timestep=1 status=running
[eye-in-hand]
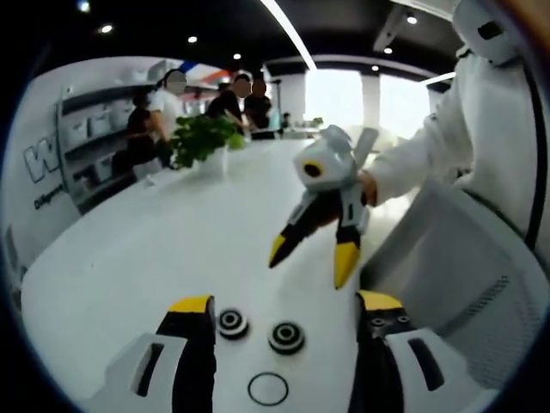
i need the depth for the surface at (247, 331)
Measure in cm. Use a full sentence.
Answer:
Along the camera's viewing axis, the surface at (247, 331) is 19.5 centimetres out.
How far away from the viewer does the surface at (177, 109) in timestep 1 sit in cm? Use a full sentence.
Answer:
From the lens, the surface at (177, 109) in timestep 1 is about 121.7 centimetres away.
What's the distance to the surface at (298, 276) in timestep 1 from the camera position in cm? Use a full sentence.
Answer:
The surface at (298, 276) in timestep 1 appears at a camera distance of 28.0 centimetres.
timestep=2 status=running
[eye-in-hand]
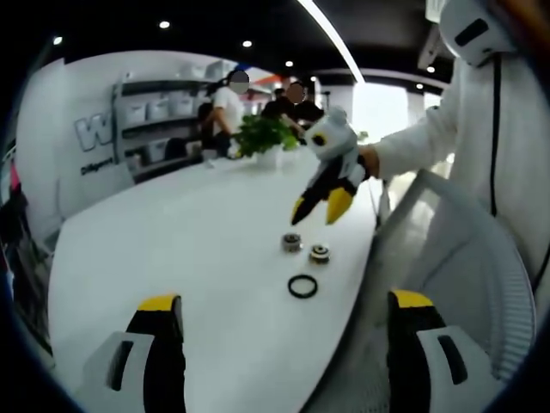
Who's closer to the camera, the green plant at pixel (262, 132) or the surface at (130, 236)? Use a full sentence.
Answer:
Depth-wise, of the green plant at pixel (262, 132) and the surface at (130, 236), the nearer is the surface at (130, 236).
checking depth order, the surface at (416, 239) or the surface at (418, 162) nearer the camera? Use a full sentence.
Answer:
Measured from the camera, the closer of the surface at (416, 239) and the surface at (418, 162) is the surface at (416, 239).
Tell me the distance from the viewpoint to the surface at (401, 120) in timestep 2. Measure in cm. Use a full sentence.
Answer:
The depth of the surface at (401, 120) in timestep 2 is 387.9 centimetres.
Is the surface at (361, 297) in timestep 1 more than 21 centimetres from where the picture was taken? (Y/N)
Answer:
N.
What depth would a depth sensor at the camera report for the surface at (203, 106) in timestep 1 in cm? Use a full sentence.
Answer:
The distance between the lens and the surface at (203, 106) in timestep 1 is 284.1 centimetres.
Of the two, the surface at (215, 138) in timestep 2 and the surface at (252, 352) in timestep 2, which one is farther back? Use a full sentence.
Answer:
Comparing how far the surface at (215, 138) in timestep 2 and the surface at (252, 352) in timestep 2 are from the camera, the farther is the surface at (215, 138) in timestep 2.
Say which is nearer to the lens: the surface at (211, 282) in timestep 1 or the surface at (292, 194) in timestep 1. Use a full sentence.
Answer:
Of the surface at (211, 282) in timestep 1 and the surface at (292, 194) in timestep 1, the camera is closer to the surface at (211, 282) in timestep 1.
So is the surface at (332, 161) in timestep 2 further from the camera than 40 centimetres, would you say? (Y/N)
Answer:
N.
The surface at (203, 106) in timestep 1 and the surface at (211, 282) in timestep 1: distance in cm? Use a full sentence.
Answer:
The distance from the surface at (203, 106) in timestep 1 to the surface at (211, 282) in timestep 1 is 359.7 centimetres.
